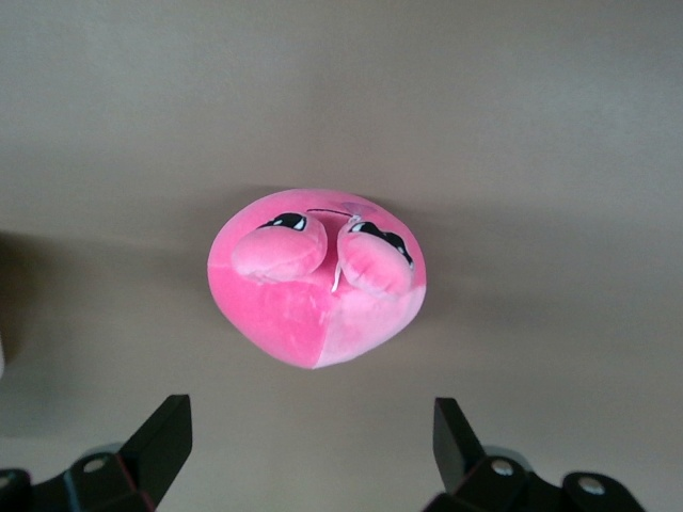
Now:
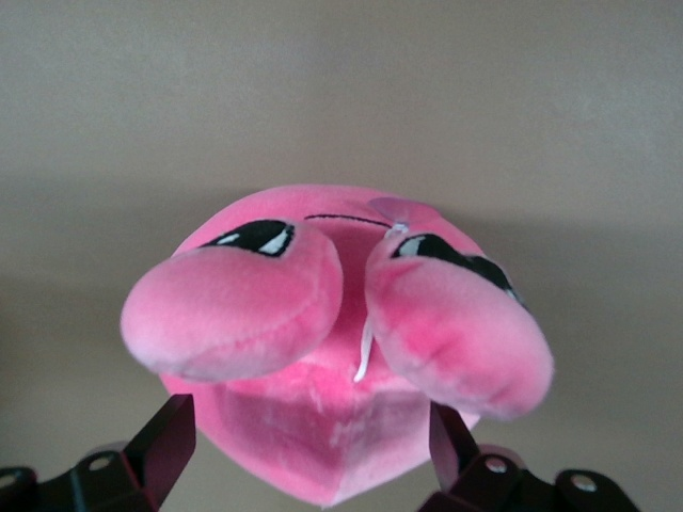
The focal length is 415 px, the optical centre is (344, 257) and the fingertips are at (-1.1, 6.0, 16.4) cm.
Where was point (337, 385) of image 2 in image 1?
[323, 293]
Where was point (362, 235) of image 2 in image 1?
[336, 220]
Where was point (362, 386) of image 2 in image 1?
[335, 294]
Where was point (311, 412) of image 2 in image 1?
[309, 308]
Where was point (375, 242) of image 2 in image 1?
[343, 224]
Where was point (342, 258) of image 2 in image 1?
[327, 232]
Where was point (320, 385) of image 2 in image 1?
[314, 293]
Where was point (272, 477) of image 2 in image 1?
[285, 350]
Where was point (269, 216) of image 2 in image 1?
[288, 209]
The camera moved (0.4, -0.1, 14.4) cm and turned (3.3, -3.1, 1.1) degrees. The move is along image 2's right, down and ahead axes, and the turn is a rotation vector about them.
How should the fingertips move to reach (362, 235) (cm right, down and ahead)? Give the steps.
Same point in image 1: (336, 220)
Lens distortion: small
Corrected for the turn = (336, 220) rotated by (-3.3, 3.1, -1.1) degrees = (358, 244)
Shift in y = 244 - 235 = 9 px, too small to triangulate
Estimated depth ~ 16.3 cm
Right of the camera = (x - centre x) * depth / focal length = (362 - 344) * 16.3 / 415 = 0.7 cm
Down from the camera = (y - centre y) * depth / focal length = (235 - 257) * 16.3 / 415 = -0.9 cm
Offset = (right, down, depth) - fingertips = (0.7, -0.9, 16.3) - (-1.1, 6.0, 16.4) = (1.8, -6.9, -0.1) cm
Between the fingers? no
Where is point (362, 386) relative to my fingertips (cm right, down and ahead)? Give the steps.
Same point in image 1: (335, 294)
Lens distortion: small
Corrected for the turn = (335, 294) rotated by (-3.3, 3.1, -1.1) degrees = (358, 318)
Shift in y = 318 - 386 = -68 px
Pixels from centre = 318 - 257 = 61 px
Depth = (focal length * move down - pixels from centre * move ahead) / shift = (415 * (-0.1) - 61 * 14.4) / (-68) = (-41.5 - 878.4) / (-68) = -919.9 / (-68) = 13.5 cm
Right of the camera = (x - centre x) * depth / focal length = (362 - 344) * 13.5 / 415 = 0.6 cm
Down from the camera = (y - centre y) * depth / focal length = (386 - 257) * 13.5 / 415 = 4.2 cm
Offset = (right, down, depth) - fingertips = (0.6, 4.2, 13.5) - (-1.1, 6.0, 16.4) = (1.7, -1.8, -2.9) cm
Between the fingers? no
